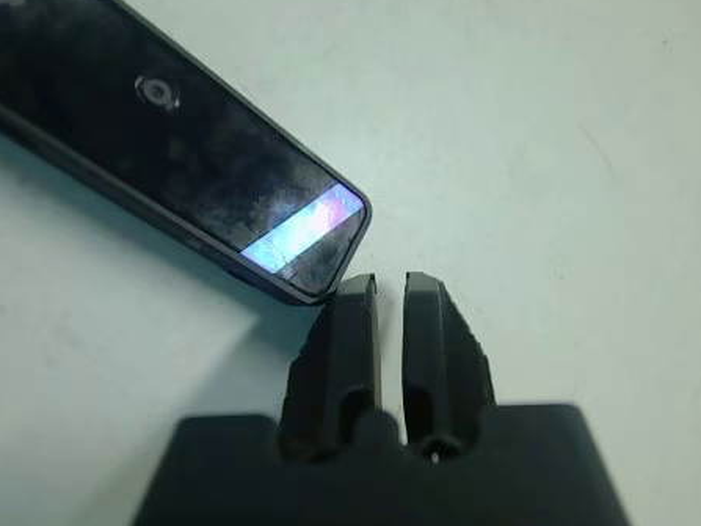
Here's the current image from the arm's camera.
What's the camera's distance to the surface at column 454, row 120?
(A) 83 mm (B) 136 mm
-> B
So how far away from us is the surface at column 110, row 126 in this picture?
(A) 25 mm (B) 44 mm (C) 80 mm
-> C
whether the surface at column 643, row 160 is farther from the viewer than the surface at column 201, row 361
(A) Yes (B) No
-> A
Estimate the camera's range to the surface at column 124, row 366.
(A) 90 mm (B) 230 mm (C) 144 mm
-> A
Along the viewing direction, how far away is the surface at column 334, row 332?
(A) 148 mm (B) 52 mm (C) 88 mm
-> C
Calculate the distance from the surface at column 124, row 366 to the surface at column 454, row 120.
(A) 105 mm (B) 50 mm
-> A
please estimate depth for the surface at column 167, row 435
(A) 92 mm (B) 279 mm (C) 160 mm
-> A
